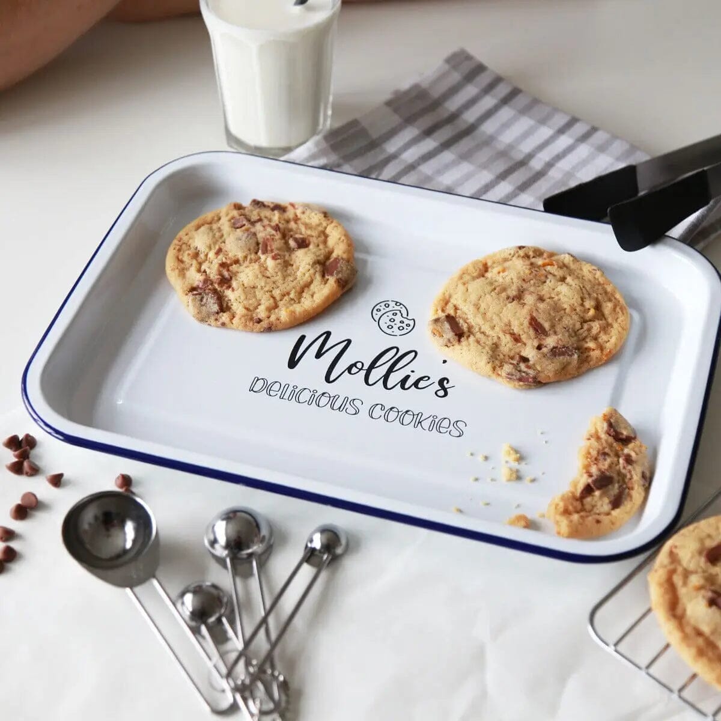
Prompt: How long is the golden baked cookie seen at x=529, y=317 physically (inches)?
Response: Approximately 3.5 inches.

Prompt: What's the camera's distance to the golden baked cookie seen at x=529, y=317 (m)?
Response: 0.621 metres or so.

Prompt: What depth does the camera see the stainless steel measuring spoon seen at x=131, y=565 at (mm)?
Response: The camera is 546 millimetres from the stainless steel measuring spoon seen at x=131, y=565.

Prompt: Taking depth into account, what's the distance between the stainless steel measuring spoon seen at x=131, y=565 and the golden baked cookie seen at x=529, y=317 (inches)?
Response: Close to 8.3 inches.

